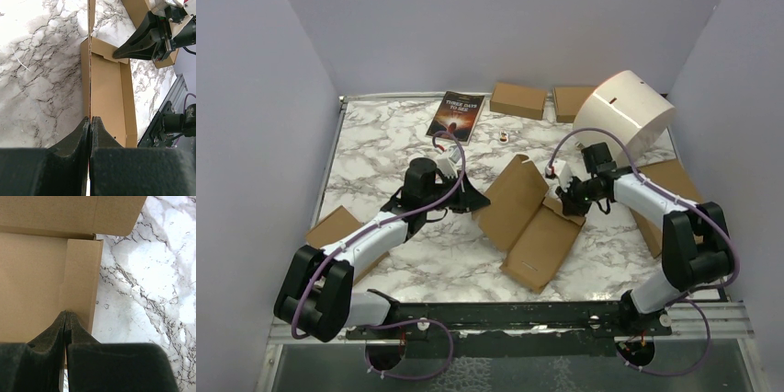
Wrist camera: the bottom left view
**Question:** How far must the end effector move forward until its tips are level with the box near (4, 277)?
**Answer:** That'd be 42 millimetres.

**Question:** Operator question: is the box near (4, 277) to the gripper's left in this view? Return a boolean.
**Answer:** true

